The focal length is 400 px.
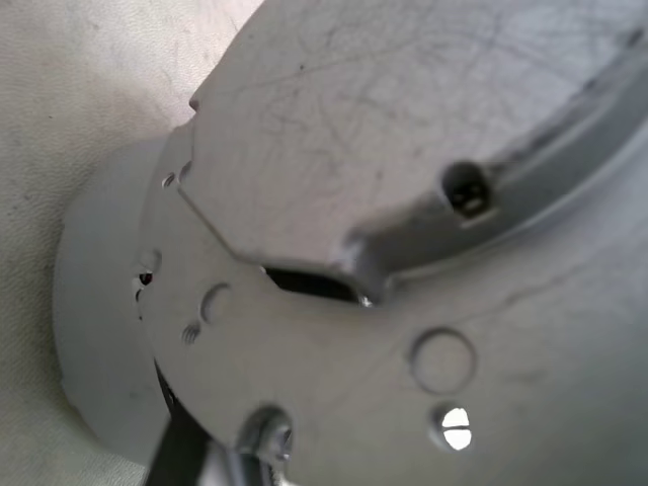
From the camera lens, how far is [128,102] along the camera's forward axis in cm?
10.7

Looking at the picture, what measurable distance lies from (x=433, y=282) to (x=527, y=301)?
0.039 feet

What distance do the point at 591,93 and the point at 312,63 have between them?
0.041 metres

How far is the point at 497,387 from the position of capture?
0.050m

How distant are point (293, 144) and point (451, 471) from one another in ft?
0.168

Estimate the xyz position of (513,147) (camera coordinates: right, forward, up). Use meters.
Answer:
(0.024, 0.049, 0.012)

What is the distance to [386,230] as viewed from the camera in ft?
0.179

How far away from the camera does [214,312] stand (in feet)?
0.240

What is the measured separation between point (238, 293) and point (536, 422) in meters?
0.048

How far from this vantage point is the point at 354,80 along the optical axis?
6.2 centimetres

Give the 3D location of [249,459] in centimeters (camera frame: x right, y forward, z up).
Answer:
(-1.2, 6.6, -3.5)

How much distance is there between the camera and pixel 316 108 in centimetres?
6.4

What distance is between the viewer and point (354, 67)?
62 mm

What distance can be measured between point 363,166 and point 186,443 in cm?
5.3

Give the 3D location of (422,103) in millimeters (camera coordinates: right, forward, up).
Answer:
(14, 56, 20)

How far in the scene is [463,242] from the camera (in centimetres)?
5.4

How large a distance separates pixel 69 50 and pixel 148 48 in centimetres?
2.6

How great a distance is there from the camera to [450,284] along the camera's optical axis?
0.055m
